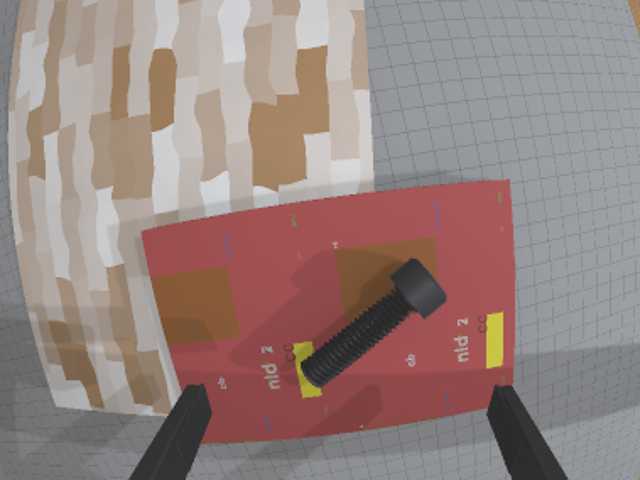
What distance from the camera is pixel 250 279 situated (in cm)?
17.6

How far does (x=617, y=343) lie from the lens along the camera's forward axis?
0.632 ft

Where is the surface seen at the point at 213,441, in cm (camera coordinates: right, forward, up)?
(-6.2, 19.0, -11.2)

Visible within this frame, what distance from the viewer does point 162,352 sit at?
0.647 feet

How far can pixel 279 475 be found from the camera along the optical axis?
20.9 cm

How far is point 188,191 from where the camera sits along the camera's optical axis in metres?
0.185

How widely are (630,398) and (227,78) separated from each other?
33.8cm

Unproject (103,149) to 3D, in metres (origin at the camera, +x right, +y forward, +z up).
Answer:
(-0.118, 0.183, 0.051)

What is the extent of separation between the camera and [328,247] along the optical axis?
17.4 cm

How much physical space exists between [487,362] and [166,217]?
0.602 ft

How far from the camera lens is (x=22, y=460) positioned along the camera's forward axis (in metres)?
0.219

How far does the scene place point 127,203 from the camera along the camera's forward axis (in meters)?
0.187
